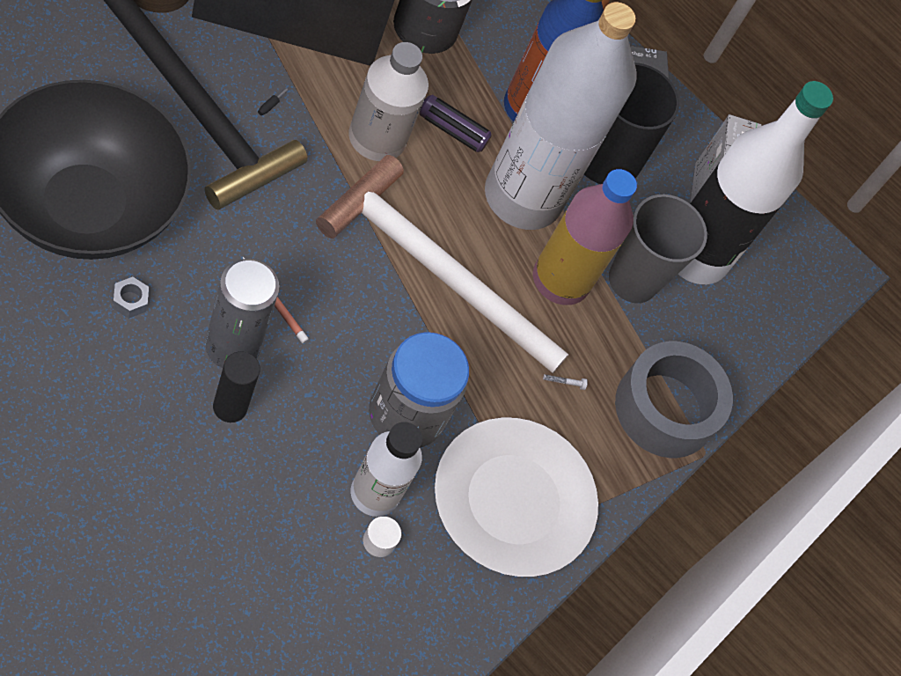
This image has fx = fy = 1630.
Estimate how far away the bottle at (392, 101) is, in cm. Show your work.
Real span ~ 6.1 cm
Opposite edges: (362, 90), (419, 111)
Span in pixels = sqrt((419 - 362)**2 + (111 - 90)**2) = 61 px
Distance = focal length * real span / span in pixels = 1630 * 6.1 / 61 = 163.0 cm
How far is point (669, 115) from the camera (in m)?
1.725
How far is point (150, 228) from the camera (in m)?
1.591
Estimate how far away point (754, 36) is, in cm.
304.6
